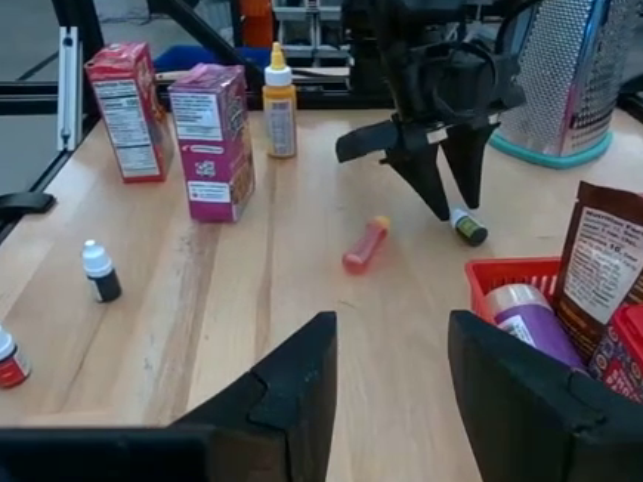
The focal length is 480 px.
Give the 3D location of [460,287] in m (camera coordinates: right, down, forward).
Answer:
(0.109, 0.037, 0.369)

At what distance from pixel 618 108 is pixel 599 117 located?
19.6cm

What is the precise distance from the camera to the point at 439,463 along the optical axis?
0.25 meters

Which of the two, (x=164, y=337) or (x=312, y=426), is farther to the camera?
(x=164, y=337)

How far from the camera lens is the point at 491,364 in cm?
7.9

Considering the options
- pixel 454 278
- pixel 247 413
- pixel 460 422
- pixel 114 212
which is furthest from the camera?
pixel 114 212

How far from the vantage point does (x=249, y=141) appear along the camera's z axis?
0.46m

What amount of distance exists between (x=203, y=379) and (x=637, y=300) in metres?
0.26

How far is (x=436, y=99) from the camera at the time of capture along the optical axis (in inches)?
14.56

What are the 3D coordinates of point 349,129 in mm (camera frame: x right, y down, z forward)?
(36, -143, 615)

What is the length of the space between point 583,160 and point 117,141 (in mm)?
500

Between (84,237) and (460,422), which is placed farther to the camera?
(84,237)

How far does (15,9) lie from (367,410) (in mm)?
5329

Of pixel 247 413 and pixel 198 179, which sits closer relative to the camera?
pixel 247 413

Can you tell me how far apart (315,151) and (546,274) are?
32.6cm

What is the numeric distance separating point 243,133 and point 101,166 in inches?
7.66

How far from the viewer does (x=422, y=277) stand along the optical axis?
1.245 ft

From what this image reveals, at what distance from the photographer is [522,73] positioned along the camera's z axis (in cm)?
51.9

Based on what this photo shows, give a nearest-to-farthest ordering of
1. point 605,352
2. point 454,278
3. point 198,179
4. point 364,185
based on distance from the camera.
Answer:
point 605,352
point 454,278
point 198,179
point 364,185

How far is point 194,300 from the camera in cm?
36.1

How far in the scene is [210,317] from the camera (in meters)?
0.35

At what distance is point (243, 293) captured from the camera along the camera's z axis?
0.37m

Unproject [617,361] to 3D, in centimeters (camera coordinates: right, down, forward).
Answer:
(14.7, 6.0, 22.8)
